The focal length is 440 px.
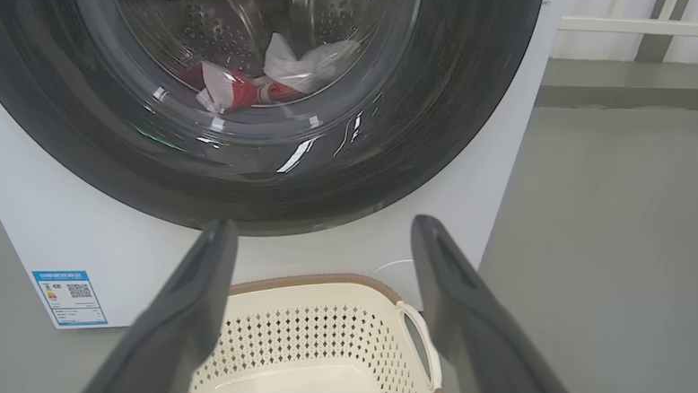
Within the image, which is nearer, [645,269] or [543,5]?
[543,5]

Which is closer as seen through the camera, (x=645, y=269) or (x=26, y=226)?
(x=26, y=226)

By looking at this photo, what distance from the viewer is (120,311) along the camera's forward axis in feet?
1.98

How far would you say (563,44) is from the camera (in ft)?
4.58

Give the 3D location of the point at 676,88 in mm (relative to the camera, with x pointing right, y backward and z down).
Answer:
(915, -1254, -303)

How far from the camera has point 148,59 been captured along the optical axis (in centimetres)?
43.2

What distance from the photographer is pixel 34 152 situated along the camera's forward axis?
0.42 meters

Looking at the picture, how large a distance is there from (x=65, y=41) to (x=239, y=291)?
329mm

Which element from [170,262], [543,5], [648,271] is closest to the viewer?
[543,5]

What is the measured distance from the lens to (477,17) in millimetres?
360

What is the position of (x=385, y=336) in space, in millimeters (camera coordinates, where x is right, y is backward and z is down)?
(42, -561, 172)

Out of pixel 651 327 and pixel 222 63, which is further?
pixel 651 327

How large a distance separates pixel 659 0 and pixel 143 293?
5.127 feet

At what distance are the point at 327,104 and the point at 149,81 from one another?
0.611 ft

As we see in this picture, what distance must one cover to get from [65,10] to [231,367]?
45.8 cm

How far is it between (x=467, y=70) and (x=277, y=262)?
0.34 metres

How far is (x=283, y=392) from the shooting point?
0.58 m

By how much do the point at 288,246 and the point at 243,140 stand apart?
160 millimetres

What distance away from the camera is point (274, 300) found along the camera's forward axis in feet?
1.83

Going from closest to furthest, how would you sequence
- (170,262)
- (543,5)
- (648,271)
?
1. (543,5)
2. (170,262)
3. (648,271)

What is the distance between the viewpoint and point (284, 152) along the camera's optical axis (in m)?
0.45

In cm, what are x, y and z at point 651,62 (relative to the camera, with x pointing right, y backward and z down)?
(95.9, -141.2, -42.5)

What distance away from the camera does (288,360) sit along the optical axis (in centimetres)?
60.8
